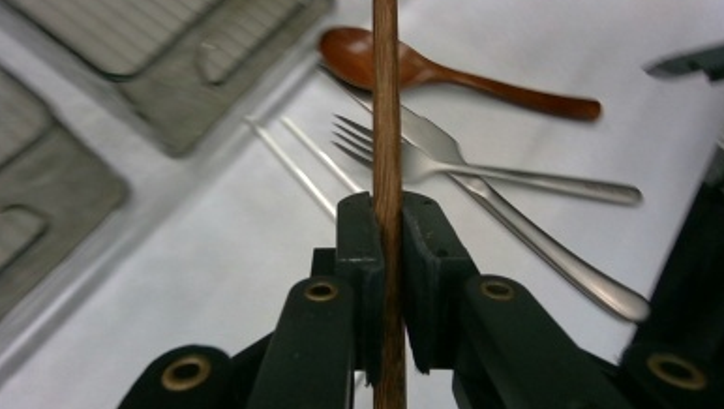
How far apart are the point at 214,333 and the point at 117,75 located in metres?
0.123

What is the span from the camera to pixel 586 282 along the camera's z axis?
225 millimetres

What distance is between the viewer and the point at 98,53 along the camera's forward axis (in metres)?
0.234

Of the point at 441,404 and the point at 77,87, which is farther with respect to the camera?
the point at 77,87

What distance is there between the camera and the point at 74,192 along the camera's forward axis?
0.172 m

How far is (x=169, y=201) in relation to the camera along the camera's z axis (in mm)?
214

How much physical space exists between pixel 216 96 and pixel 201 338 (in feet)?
0.400

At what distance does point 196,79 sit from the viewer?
0.608 feet

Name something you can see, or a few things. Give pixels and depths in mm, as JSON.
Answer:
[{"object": "stick", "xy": [385, 113], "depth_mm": 112}]

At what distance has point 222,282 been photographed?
205 mm

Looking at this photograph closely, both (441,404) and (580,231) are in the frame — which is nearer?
(441,404)

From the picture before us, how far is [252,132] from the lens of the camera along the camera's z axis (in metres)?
0.233

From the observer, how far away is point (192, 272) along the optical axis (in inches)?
8.05

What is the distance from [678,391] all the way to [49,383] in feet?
0.757

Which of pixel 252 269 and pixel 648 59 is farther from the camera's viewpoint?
pixel 648 59

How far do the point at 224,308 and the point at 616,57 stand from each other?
0.301 m

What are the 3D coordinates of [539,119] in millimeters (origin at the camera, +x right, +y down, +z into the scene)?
(112, -54, 260)

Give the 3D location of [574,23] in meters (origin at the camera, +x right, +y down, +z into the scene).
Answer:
(0.151, -0.129, 0.290)
